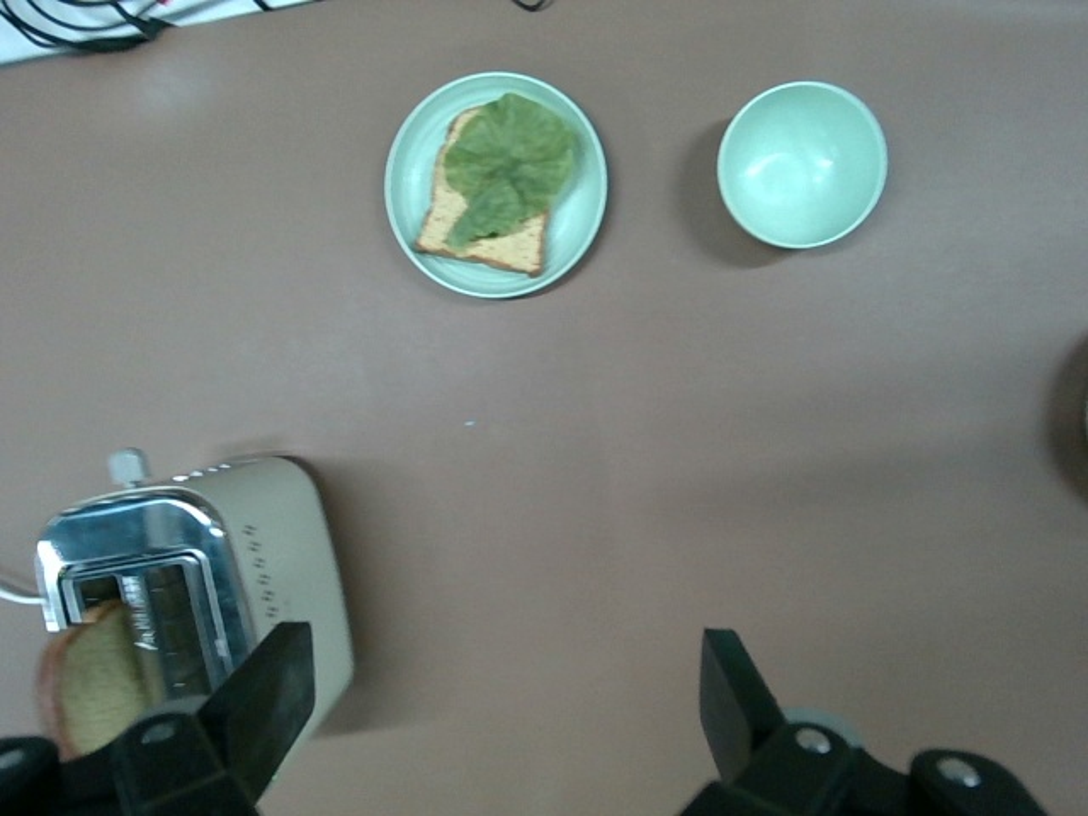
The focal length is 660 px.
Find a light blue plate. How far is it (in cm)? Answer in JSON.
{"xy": [575, 220], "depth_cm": 60.0}
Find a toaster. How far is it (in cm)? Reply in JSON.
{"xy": [213, 553], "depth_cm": 47.3}
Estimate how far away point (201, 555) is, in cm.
47.4
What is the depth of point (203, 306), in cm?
64.1
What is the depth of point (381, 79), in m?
0.613
